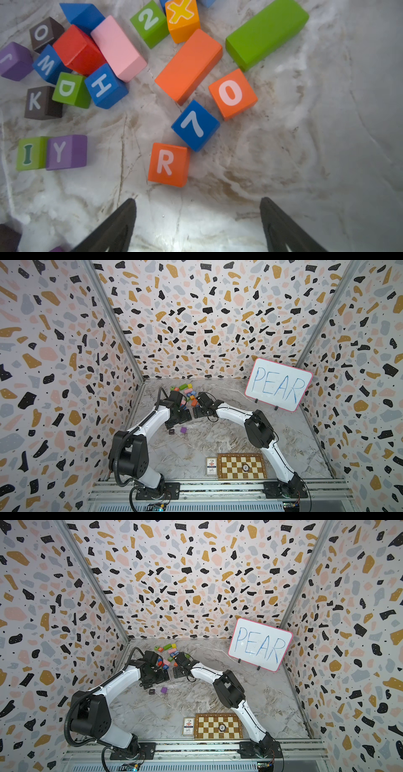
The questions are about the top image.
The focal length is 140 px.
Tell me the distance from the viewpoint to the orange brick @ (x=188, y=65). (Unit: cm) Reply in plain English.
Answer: The camera is separated from the orange brick @ (x=188, y=65) by 12.1 centimeters.
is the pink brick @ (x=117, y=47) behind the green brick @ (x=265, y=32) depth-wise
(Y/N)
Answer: Y
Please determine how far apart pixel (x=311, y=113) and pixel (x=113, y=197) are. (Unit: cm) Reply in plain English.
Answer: Measured in 3D, the distance from pixel (x=311, y=113) to pixel (x=113, y=197) is 18.7 centimeters.
